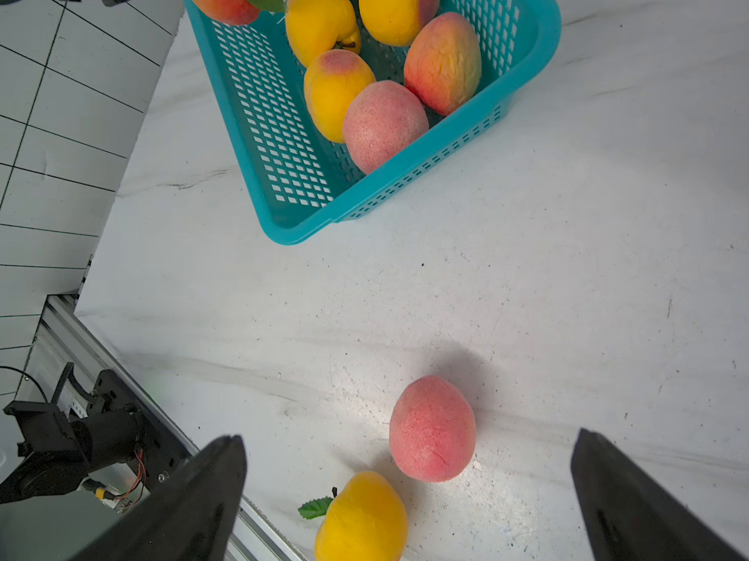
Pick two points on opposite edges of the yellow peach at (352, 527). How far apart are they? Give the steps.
Real span ≈ 7.7 cm
Edges: (314, 541), (405, 510)
Span in pixels = √((405 - 314)² + (541 - 510)²) = 96 px
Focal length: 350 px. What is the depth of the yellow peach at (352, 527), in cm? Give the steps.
Distance = focal length × real span / span in pixels = 350 × 7.7 / 96 = 28.1 cm
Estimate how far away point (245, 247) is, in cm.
43.6
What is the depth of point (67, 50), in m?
0.505
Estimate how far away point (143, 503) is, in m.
0.071
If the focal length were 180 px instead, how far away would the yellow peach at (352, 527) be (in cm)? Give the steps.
Distance = focal length × real span / span in pixels = 180 × 7.7 / 96 = 14.4 cm
